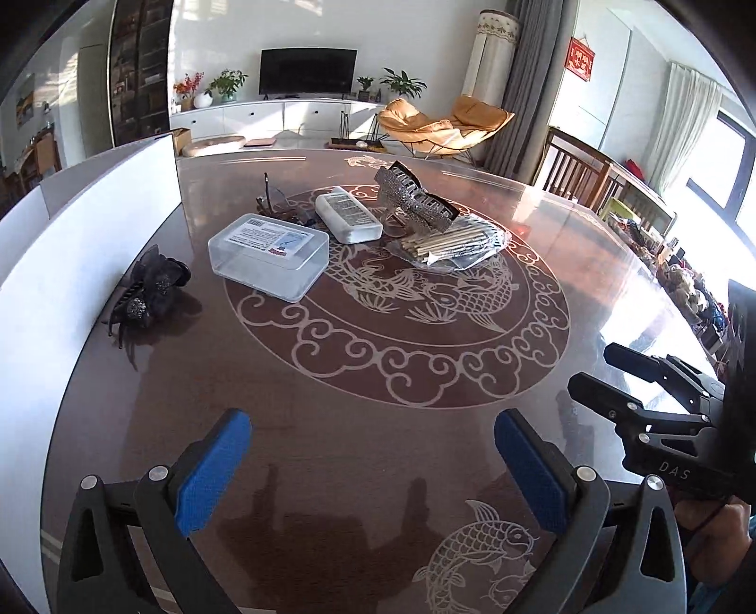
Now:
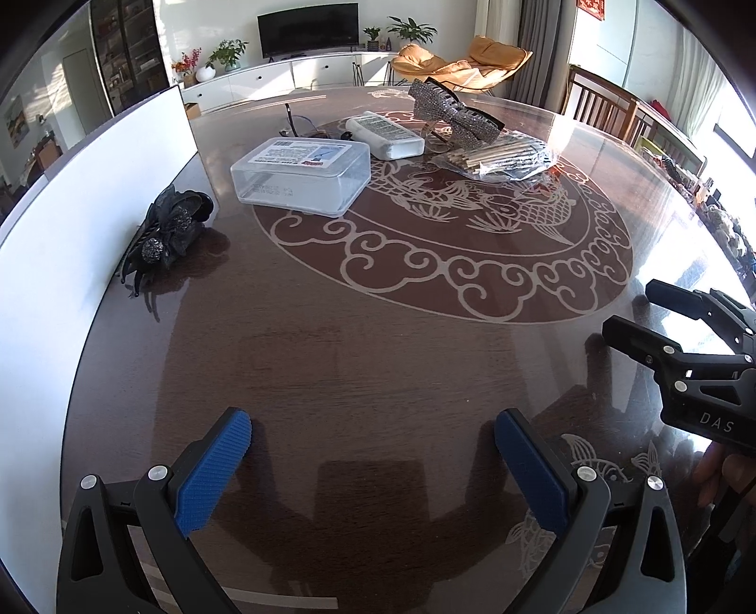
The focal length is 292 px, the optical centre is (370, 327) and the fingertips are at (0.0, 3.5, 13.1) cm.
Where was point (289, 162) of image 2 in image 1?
[258, 247]
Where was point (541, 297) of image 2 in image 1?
[462, 385]
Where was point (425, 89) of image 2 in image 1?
[390, 176]
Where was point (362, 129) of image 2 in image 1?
[328, 209]
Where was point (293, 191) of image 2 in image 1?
[259, 274]
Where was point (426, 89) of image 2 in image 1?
[391, 175]
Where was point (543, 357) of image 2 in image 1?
[454, 437]
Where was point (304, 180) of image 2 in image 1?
[269, 268]
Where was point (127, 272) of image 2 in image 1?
[113, 323]
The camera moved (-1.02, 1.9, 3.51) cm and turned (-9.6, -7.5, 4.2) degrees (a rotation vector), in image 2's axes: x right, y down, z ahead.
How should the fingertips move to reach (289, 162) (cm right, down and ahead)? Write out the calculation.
Match in image 1: (258, 247)
Lens distortion: too large to triangulate
Depth by eye ≈ 16.0 cm
Right of the camera ≈ -5.2 cm
Down from the camera ≈ -10.6 cm
Offset = (right, down, depth) − fingertips = (-5.2, -10.6, 16.0) − (0.0, 3.5, 13.1) = (-5.2, -14.1, 2.9) cm
Between the fingers? no
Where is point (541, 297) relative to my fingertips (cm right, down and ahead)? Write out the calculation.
Match in image 1: (462, 385)
Lens distortion: too large to triangulate
Depth by eye ≈ 14.5 cm
Right of the camera ≈ 9.7 cm
Down from the camera ≈ -1.7 cm
Offset = (right, down, depth) − fingertips = (9.7, -1.7, 14.5) − (0.0, 3.5, 13.1) = (9.7, -5.2, 1.4) cm
Between the fingers? no
